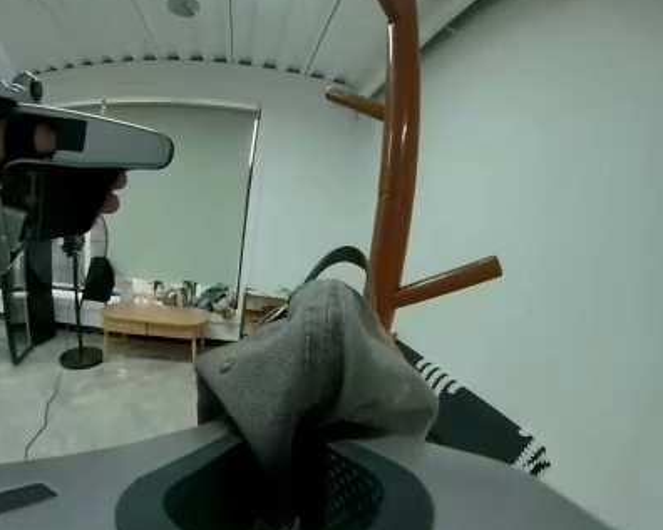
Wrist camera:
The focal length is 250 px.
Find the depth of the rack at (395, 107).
~0.20 meters

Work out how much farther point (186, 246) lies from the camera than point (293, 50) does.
~0.41 meters

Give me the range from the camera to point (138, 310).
~1.84 meters

